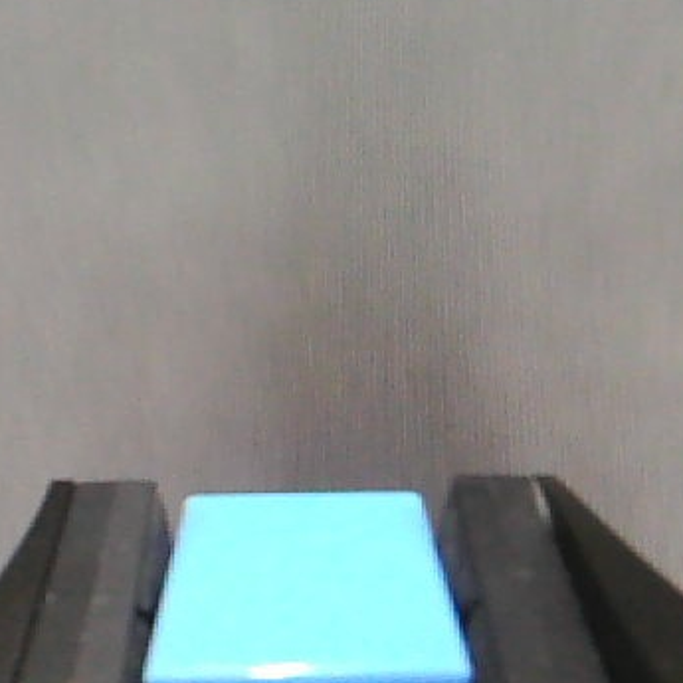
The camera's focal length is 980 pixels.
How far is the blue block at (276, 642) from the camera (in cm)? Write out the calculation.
True size ≈ 2.7 cm
Endpoints: (151, 642), (466, 642)
Size in the image = 466 - 151 = 315 px
Distance from the camera = focal length · true size / size in the image = 980 · 2.7 / 315 = 8.4 cm
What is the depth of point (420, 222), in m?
0.361
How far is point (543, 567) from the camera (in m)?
0.093
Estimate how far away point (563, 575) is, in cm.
9.3
